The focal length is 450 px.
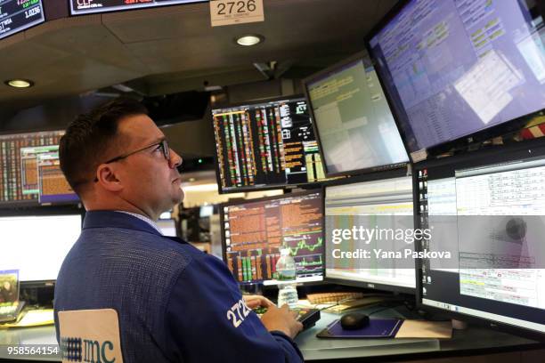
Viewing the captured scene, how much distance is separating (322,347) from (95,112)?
0.85 m

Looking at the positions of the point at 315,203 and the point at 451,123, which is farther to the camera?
the point at 315,203

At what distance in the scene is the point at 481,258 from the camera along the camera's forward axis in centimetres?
112

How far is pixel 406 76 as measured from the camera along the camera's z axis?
1375 millimetres

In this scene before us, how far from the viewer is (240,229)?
1951mm

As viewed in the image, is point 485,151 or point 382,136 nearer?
point 485,151

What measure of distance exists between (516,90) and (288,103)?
1.06 metres

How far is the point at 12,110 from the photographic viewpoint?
2699 mm

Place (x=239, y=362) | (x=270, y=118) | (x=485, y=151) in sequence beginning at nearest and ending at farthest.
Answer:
(x=239, y=362), (x=485, y=151), (x=270, y=118)

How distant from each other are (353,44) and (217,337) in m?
1.61

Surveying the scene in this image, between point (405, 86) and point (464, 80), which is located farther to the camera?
point (405, 86)

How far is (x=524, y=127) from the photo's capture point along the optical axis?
1083 millimetres

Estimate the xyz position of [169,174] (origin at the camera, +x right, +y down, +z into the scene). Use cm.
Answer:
(-26, -2, 116)

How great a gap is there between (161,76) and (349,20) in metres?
1.48

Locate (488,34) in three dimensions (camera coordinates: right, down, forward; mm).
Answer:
(508, -346, 1062)

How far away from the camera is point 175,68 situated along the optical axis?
223cm

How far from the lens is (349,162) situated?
1753 millimetres

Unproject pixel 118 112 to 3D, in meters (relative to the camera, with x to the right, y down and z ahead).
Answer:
(-0.37, -0.16, 1.08)

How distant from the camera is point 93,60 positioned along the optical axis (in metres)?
2.03

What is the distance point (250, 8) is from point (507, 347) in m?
1.30

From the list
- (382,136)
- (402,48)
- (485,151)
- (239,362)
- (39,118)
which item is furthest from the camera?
(39,118)

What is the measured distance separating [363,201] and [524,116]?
670mm

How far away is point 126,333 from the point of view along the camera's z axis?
0.86m
